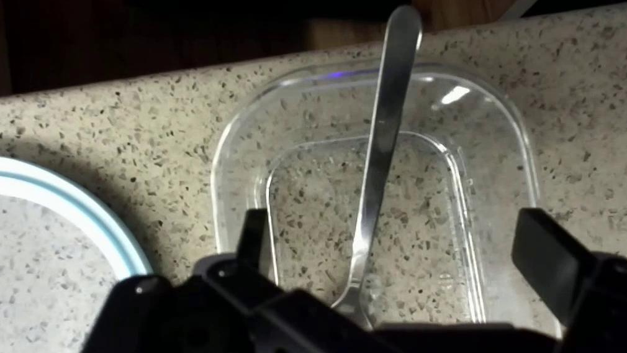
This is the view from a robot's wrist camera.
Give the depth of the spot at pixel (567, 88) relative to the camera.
Around 24.7 centimeters.
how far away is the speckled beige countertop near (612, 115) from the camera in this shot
Around 24.6 centimeters.
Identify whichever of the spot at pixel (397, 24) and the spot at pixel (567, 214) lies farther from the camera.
The spot at pixel (567, 214).
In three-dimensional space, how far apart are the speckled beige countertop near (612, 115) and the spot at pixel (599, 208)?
Around 5.1 centimeters.
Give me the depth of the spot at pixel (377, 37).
Around 110.5 centimeters.
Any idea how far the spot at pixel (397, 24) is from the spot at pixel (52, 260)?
Around 19.8 centimeters.
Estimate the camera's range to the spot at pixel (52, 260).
Around 22.6 centimeters.
